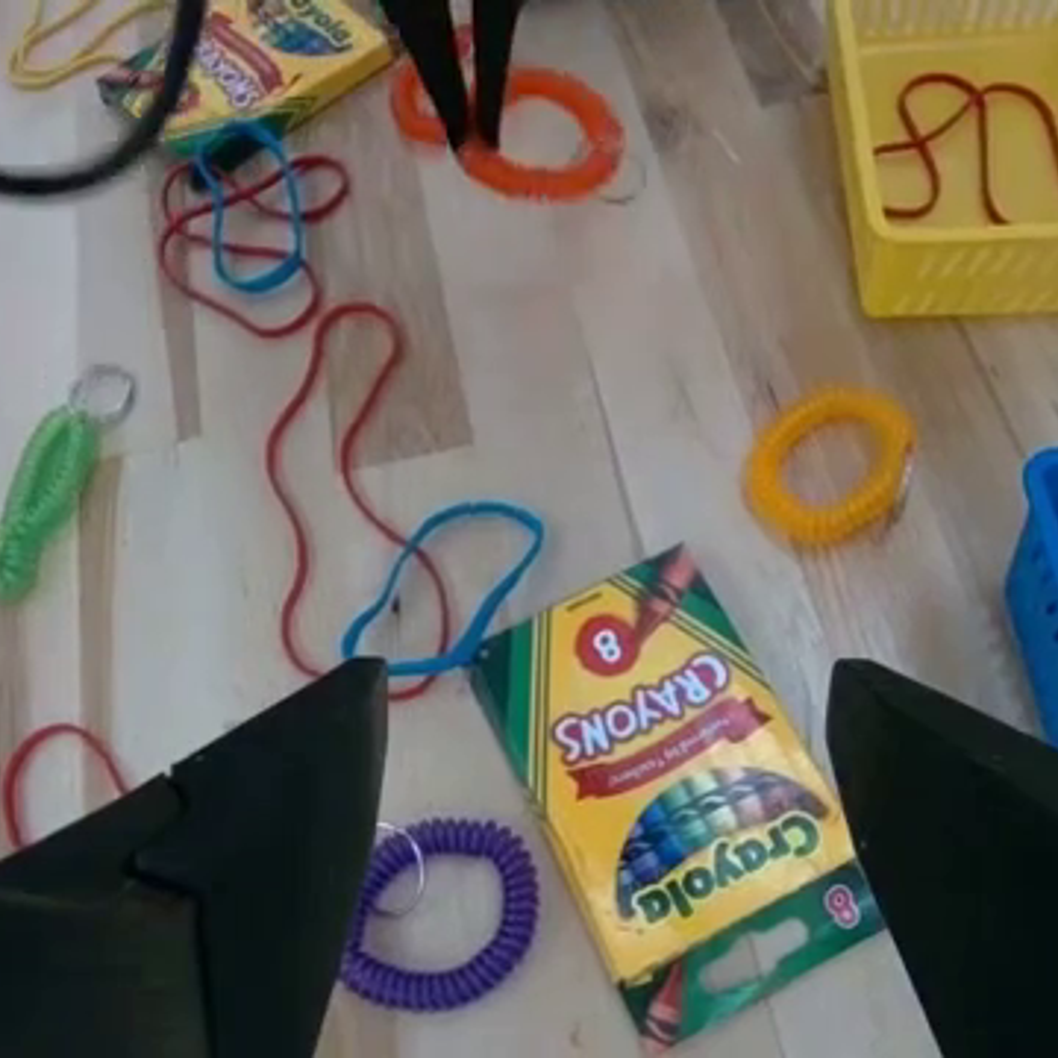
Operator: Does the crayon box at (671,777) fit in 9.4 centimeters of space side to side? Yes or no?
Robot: Yes.
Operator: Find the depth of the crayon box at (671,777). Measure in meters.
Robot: About 0.254 meters.
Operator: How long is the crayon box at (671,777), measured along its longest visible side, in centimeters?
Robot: About 11.5 centimeters.
